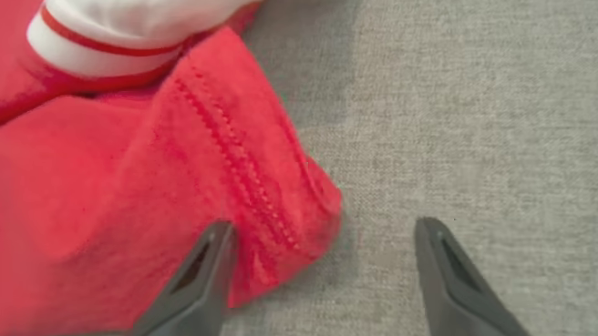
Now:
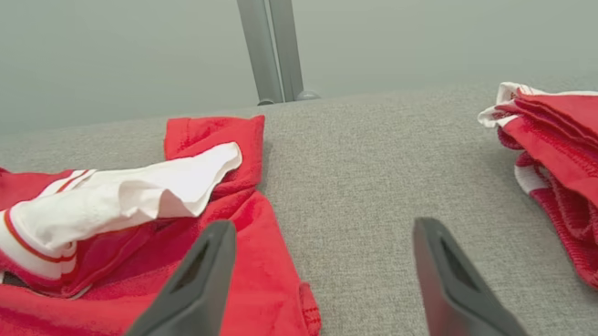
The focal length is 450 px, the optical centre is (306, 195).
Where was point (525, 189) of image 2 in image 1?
out of view
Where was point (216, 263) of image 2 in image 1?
on the gripper
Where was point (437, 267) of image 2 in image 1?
on the gripper
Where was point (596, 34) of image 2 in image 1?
out of view
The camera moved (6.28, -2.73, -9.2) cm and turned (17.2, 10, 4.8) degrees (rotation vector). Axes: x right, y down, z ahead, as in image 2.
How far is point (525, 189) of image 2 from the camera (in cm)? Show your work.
In image 1: out of view, so can't triangulate
Estimated depth ≈ 25.5 cm
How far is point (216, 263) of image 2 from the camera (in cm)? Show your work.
In image 1: it moves with the camera, so can't triangulate
Estimated depth ≈ 9.2 cm
